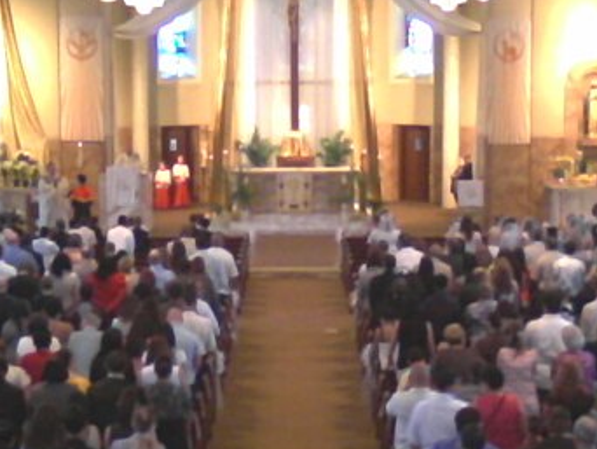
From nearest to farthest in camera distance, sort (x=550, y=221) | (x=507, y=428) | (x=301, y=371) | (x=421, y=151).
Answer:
(x=507, y=428) < (x=301, y=371) < (x=550, y=221) < (x=421, y=151)

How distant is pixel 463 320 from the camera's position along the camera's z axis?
11919 millimetres

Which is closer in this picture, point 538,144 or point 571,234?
point 571,234

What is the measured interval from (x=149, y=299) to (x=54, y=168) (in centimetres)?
1287

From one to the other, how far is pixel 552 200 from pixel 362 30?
22.9 feet

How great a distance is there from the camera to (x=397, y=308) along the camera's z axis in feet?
41.8

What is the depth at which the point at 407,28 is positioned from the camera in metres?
30.9

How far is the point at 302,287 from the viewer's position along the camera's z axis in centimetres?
2074

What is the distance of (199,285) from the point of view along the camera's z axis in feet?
44.4

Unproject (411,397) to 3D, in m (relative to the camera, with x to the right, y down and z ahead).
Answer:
(0.72, 1.10, 9.78)

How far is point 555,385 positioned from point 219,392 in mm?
4716

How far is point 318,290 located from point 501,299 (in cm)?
836

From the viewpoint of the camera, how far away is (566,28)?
2516 centimetres

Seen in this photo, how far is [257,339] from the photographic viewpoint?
56.8ft

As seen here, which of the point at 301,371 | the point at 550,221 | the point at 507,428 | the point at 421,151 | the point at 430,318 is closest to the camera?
the point at 507,428

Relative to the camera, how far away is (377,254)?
50.4 ft

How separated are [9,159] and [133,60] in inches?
185

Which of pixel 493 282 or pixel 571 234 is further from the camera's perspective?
pixel 571 234

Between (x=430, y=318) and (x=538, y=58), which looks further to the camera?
(x=538, y=58)

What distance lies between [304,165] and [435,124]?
159 inches

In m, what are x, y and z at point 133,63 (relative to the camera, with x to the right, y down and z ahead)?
(-3.04, -2.96, 28.12)

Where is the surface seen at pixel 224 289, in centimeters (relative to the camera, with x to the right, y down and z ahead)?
(-76, 66, 1572)

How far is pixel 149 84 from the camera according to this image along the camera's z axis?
2878 cm
